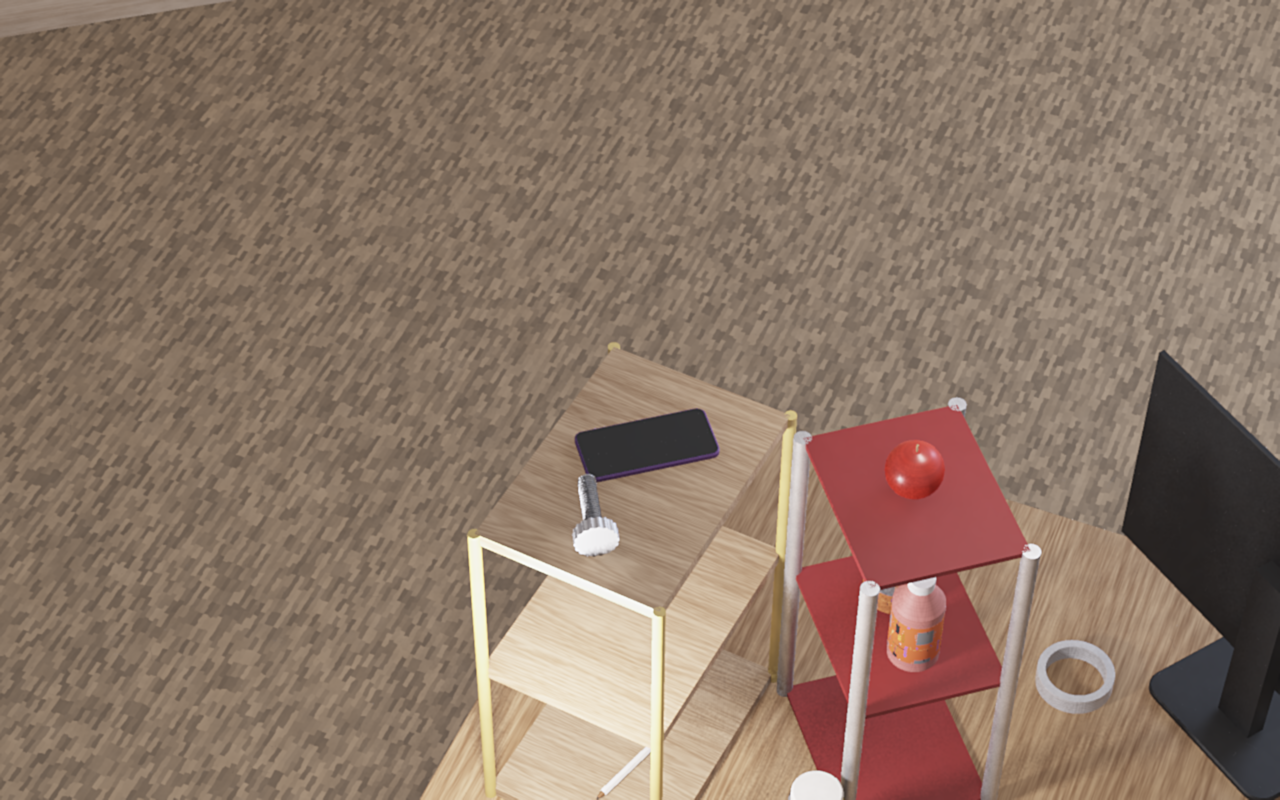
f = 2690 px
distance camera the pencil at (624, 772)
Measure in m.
3.23 m or so.

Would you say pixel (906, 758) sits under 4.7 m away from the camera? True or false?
True

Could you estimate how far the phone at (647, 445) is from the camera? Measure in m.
Maybe 2.95 m.

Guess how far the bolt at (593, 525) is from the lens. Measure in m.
2.83 m from the camera.

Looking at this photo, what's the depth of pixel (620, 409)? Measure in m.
3.00 m from the camera.

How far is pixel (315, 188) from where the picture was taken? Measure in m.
That's 5.16 m.

